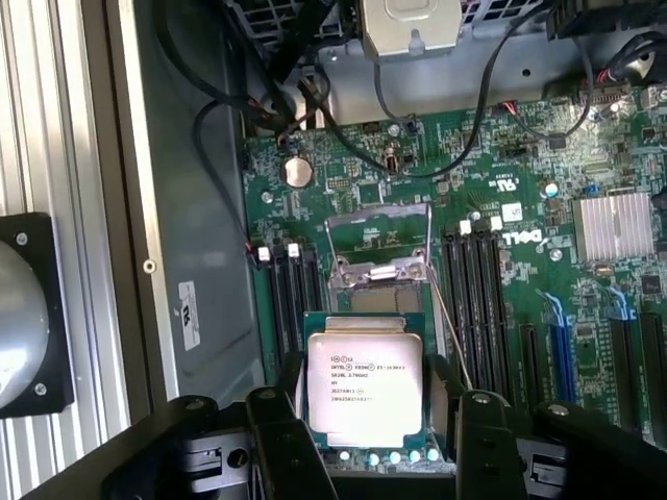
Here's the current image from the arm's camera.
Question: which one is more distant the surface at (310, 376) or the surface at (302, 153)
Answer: the surface at (302, 153)

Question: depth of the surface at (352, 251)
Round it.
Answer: 29 centimeters

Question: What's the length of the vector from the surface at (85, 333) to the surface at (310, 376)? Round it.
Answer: 27 centimeters

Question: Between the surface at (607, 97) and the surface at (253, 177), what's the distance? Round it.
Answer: 25 centimeters

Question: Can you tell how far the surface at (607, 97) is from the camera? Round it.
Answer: 28 centimeters

